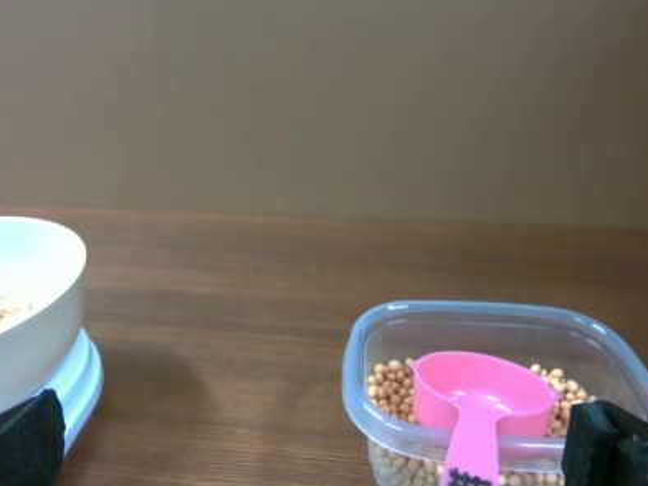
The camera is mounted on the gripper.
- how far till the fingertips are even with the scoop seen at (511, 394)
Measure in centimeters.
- ~17.0 cm.
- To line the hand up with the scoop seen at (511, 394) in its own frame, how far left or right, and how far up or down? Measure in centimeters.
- 10.7 cm to the right / 14.3 cm down.
